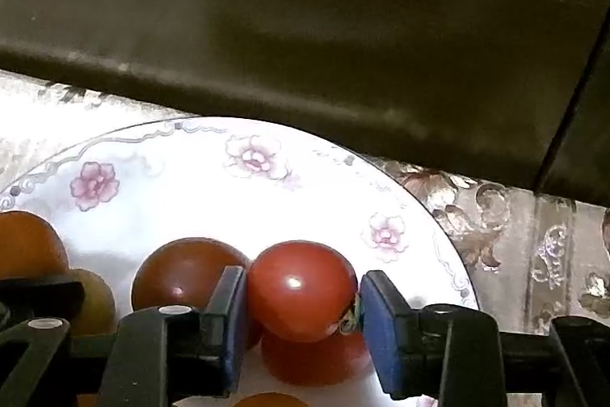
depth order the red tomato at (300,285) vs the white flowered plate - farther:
the white flowered plate
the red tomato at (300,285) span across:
2.5 centimeters
